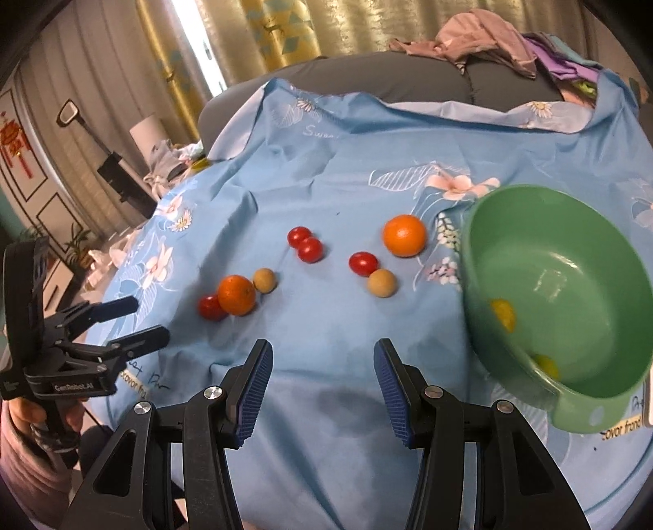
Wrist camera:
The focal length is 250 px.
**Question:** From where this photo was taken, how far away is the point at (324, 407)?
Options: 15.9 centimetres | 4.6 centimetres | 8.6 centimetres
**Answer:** 15.9 centimetres

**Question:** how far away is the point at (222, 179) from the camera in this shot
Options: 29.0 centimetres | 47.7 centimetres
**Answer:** 47.7 centimetres

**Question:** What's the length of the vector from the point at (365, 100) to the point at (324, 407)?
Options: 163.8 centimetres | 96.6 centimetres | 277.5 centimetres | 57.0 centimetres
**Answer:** 57.0 centimetres

